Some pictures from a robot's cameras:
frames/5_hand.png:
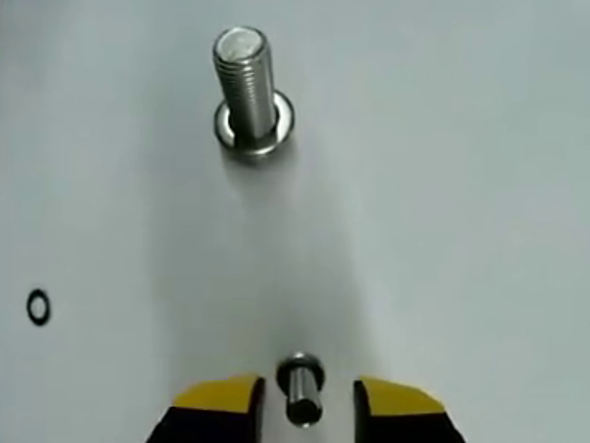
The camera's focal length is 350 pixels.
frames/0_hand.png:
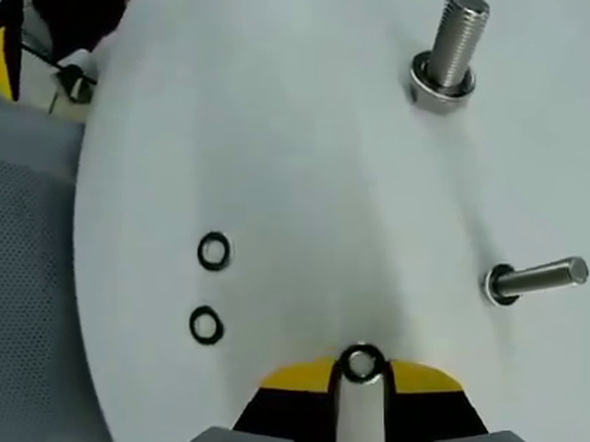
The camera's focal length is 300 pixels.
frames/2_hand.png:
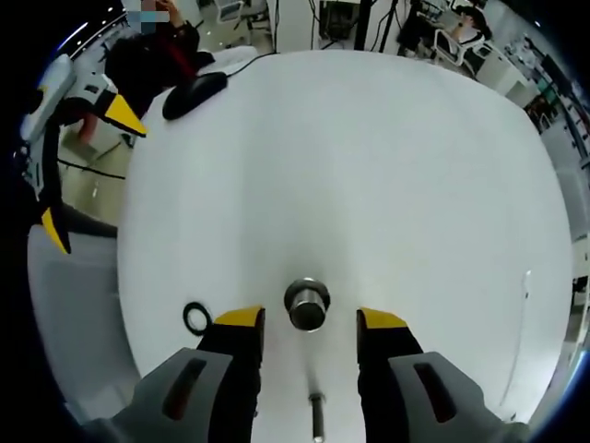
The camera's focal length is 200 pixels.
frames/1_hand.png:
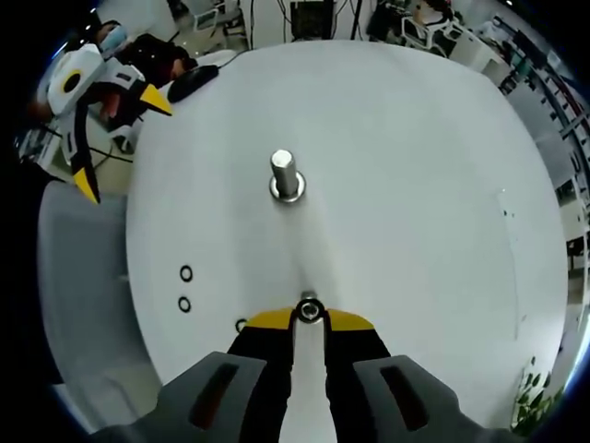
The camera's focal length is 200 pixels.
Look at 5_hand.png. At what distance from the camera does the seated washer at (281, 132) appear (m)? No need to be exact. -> Around 0.15 m.
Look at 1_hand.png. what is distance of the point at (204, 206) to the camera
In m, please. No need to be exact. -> Around 0.20 m.
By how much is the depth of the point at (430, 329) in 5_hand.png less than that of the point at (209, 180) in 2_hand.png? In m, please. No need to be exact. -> 0.04 m.
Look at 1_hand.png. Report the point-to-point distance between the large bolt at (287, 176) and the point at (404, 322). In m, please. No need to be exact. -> Around 0.19 m.
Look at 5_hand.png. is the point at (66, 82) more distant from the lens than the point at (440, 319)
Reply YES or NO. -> YES.
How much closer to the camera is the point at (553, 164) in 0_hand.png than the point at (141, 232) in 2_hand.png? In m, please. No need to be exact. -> 0.06 m.
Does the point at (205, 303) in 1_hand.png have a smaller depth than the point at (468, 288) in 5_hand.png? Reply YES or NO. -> NO.
